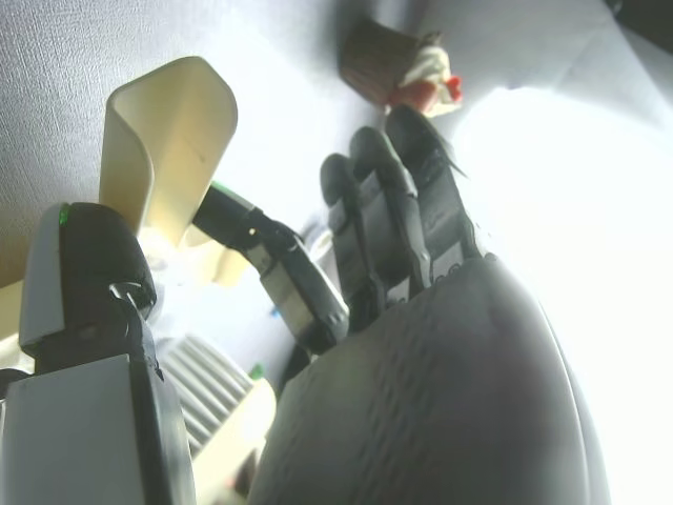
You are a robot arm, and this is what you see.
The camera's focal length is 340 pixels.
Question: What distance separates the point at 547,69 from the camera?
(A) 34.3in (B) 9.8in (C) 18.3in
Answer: B

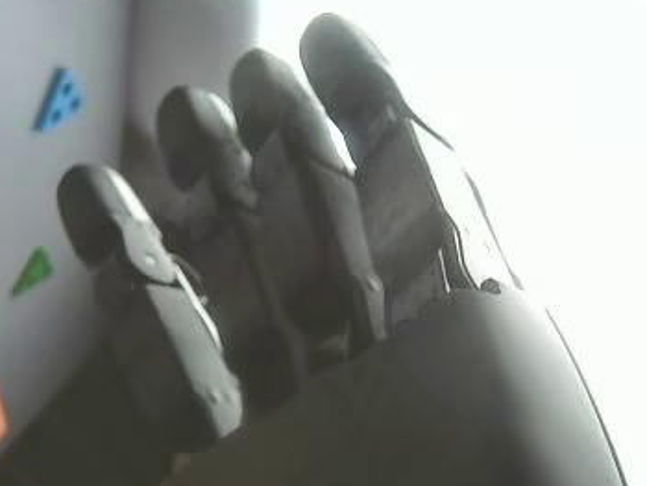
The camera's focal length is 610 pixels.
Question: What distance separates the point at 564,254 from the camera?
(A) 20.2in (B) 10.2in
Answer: A

